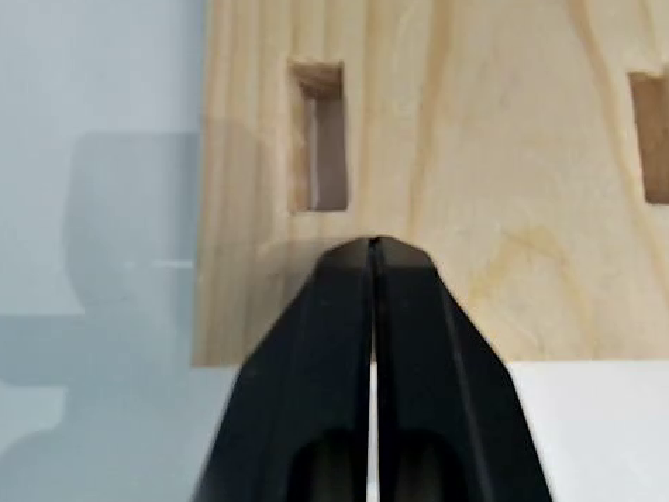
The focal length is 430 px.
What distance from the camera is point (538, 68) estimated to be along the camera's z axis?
111mm

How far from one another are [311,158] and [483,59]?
5.4 cm

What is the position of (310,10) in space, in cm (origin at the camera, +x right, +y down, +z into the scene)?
(-0.7, -6.6, 11.6)

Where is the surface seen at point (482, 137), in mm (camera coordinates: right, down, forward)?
(39, -30, 108)

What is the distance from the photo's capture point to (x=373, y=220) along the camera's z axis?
10.6cm

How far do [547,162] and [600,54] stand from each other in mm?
37

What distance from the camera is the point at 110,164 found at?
5.07 inches

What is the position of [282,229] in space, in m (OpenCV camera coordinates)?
(-0.013, -0.006, 0.107)

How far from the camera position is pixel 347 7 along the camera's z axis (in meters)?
0.116

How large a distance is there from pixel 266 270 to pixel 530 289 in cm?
6.5

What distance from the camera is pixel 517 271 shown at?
0.103m

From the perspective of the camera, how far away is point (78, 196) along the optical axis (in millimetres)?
127

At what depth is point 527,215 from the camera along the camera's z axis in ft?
0.345

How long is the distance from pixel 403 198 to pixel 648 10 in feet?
0.301

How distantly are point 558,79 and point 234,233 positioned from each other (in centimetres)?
9.5

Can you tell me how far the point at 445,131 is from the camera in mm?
109

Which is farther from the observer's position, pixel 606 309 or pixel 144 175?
pixel 144 175

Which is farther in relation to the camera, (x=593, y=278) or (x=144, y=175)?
(x=144, y=175)

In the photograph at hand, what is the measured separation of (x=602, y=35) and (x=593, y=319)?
79 mm

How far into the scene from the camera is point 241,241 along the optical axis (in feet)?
0.353

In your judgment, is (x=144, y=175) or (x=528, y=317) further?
(x=144, y=175)
